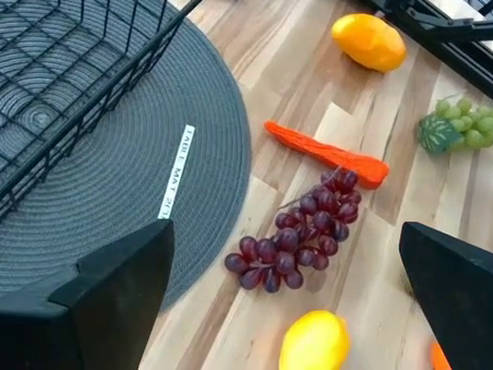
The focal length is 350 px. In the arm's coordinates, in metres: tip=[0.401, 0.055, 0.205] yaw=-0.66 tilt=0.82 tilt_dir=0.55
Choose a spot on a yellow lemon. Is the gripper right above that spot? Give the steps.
Yellow lemon: at (315, 348)
Where the gripper would land: (184, 295)
Error right in the image ≈ 0.101 m
Error up in the image ≈ -0.041 m
Image right, in the arm's axes = (cos(yaw), sin(yaw)) = (cos(-0.66), sin(-0.66)) = (0.790, -0.613)
Image up, in the arm's axes = (-sin(yaw), cos(yaw)) = (0.613, 0.790)
Move = error right · image right + error up · image up = 0.101 · (0.790, -0.613) + (-0.041) · (0.613, 0.790) = (0.055, -0.094) m
New position = tip + move = (0.401, 0.055) + (0.055, -0.094) = (0.456, -0.039) m
Length of the move = √(0.055² + (-0.094)²) = 0.109 m
Lined up (within 0.02 m)? 0.109 ≥ 0.02, so no
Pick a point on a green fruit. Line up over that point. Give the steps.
Green fruit: at (441, 106)
Where the gripper would land: (184, 295)
Error right in the image ≈ 0.303 m
Error up in the image ≈ 0.240 m
Image right, in the arm's axes = (cos(yaw), sin(yaw)) = (cos(-0.66), sin(-0.66)) = (0.790, -0.613)
Image up, in the arm's axes = (-sin(yaw), cos(yaw)) = (0.613, 0.790)
Move = error right · image right + error up · image up = 0.303 · (0.790, -0.613) + 0.240 · (0.613, 0.790) = (0.386, 0.004) m
New position = tip + move = (0.401, 0.055) + (0.386, 0.004) = (0.787, 0.059) m
Length of the move = √(0.386² + 0.004²) = 0.386 m
Lined up already (within 0.02 m)? 0.386 ≥ 0.02, so no
